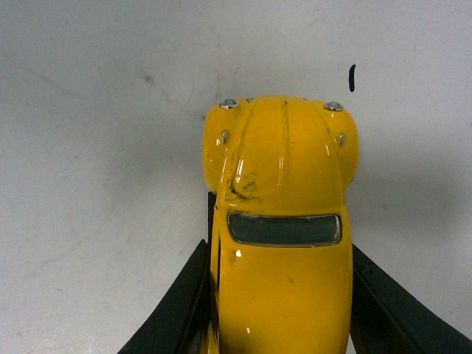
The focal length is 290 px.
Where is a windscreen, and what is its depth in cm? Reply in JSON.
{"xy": [284, 229], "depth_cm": 7.6}
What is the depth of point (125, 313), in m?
0.106
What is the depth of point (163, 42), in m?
0.106
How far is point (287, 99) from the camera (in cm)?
8.6
